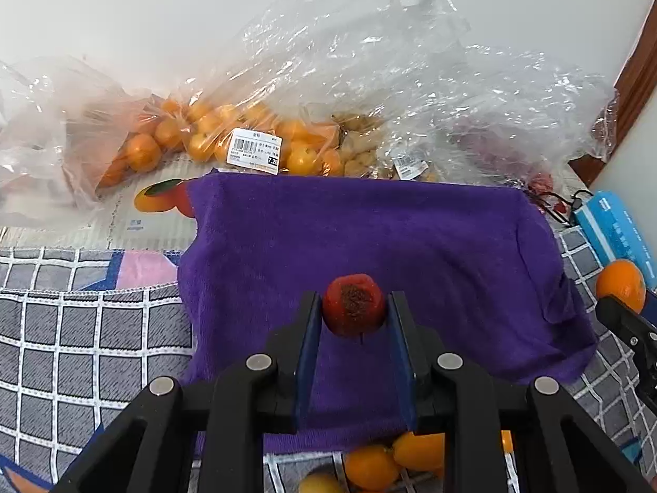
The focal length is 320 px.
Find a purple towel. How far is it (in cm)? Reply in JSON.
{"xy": [368, 243], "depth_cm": 28.9}
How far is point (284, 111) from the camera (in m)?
0.305
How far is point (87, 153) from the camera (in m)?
0.180
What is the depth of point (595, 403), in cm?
21.3
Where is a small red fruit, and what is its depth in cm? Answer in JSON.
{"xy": [354, 310], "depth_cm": 10.8}
